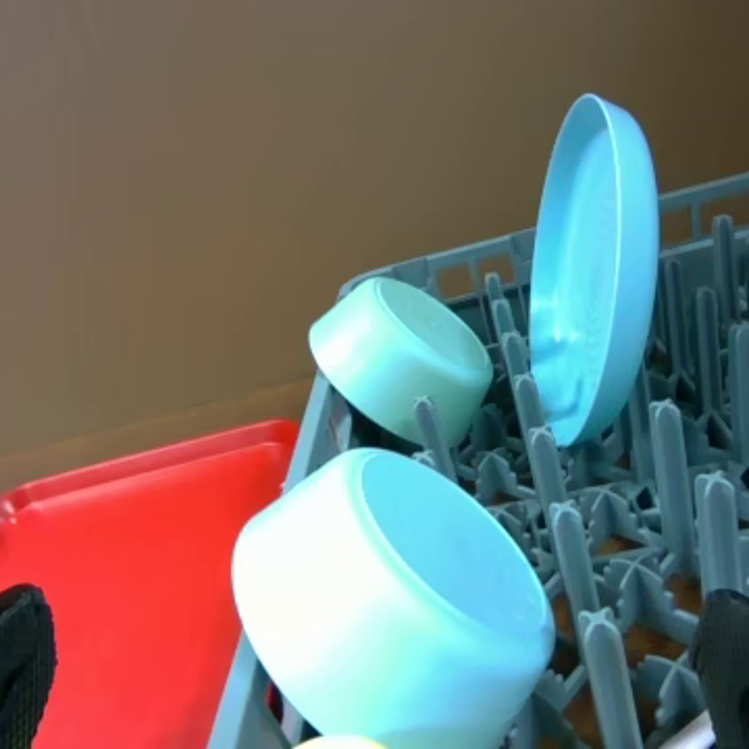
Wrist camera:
Q: Figure out the distance from the fingertips to the cup located at (388, 589). Use cm. Return JSON.
A: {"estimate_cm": 11}
